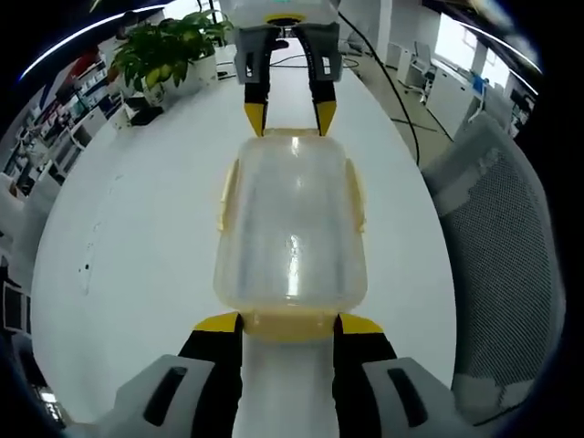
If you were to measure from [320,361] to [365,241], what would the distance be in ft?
0.458

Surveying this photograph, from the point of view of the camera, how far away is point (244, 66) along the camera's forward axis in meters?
0.129

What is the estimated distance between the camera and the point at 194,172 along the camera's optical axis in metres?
0.273

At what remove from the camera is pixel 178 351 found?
15.4cm

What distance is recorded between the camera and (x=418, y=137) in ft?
5.469

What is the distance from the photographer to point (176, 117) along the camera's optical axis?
38.2 cm

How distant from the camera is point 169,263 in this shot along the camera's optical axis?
0.204m

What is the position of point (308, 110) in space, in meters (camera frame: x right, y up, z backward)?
(0.040, 0.232, -0.343)

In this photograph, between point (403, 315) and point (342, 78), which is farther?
point (342, 78)

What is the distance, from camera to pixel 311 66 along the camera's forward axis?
0.132 m

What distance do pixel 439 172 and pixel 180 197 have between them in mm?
407

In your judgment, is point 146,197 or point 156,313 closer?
point 156,313

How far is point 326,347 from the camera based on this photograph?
0.521ft

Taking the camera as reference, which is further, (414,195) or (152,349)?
(414,195)

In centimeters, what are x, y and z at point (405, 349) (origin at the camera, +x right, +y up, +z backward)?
(12.5, -13.3, -14.8)

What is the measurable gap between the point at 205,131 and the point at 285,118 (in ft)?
0.523

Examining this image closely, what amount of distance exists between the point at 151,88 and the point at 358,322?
622mm
